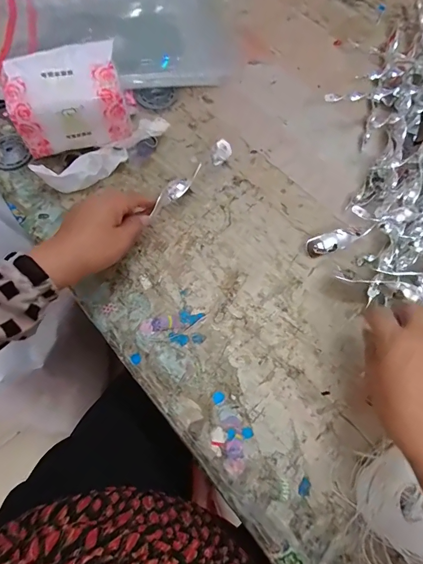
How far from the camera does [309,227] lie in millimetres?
446

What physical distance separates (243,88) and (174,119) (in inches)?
4.98

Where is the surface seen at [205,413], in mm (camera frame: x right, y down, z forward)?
(-6, 133, 359)

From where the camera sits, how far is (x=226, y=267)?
0.425 m

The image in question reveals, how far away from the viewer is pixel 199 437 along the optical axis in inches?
13.85

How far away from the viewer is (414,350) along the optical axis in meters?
0.279

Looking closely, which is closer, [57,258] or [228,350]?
[57,258]

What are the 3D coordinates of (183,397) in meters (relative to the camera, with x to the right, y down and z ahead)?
(-0.029, 0.120, 0.365)

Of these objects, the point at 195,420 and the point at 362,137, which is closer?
the point at 195,420

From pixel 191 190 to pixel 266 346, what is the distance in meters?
0.226

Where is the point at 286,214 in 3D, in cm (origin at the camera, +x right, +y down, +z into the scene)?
(9.7, -8.7, 45.4)

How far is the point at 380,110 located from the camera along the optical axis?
1.739 feet

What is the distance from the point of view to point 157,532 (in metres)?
0.305

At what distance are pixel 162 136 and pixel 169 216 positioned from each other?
13.3cm

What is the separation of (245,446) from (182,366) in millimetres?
101

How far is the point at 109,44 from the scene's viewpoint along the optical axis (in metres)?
0.440

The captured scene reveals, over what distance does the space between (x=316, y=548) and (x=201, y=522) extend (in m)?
0.112

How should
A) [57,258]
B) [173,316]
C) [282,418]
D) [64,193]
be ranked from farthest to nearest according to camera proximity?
[64,193] → [173,316] → [282,418] → [57,258]

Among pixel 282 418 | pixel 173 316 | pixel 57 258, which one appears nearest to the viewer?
pixel 57 258

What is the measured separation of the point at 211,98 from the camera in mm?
542

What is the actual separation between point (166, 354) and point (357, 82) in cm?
50.4

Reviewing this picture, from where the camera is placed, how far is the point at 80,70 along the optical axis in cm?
43.0

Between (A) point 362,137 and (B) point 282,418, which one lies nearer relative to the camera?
(B) point 282,418
